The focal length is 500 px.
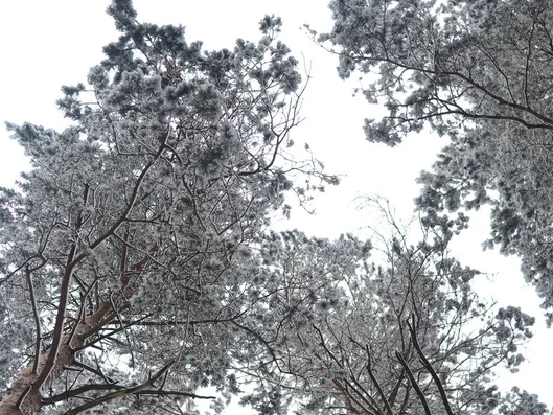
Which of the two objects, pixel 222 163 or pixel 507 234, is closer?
pixel 222 163

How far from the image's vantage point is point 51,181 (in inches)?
238

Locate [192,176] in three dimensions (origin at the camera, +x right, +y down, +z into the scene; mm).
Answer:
(-904, -339, 5441)

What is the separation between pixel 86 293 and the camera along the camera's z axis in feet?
17.5

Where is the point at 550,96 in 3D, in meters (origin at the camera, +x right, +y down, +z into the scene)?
(4.16, -1.68, 7.70)

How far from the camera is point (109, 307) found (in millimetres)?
6889

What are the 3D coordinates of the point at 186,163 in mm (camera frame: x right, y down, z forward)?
(-955, -466, 5343)

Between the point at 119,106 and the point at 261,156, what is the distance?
2334mm

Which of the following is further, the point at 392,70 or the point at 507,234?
the point at 507,234

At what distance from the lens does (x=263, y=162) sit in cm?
707

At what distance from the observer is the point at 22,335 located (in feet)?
24.4

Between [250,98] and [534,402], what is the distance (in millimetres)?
8080

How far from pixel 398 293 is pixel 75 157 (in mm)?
4820

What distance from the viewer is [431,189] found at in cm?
1093

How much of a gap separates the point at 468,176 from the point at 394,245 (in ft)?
15.7

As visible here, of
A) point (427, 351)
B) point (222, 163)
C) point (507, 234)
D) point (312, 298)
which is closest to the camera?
point (222, 163)

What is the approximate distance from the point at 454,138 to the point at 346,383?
6646mm

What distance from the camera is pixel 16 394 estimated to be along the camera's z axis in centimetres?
520

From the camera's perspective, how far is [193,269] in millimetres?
5851

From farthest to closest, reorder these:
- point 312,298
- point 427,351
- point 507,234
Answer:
point 507,234 → point 427,351 → point 312,298

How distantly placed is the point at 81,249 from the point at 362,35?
18.8 feet

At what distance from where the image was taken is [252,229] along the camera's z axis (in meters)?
6.79

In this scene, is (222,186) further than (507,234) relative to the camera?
No
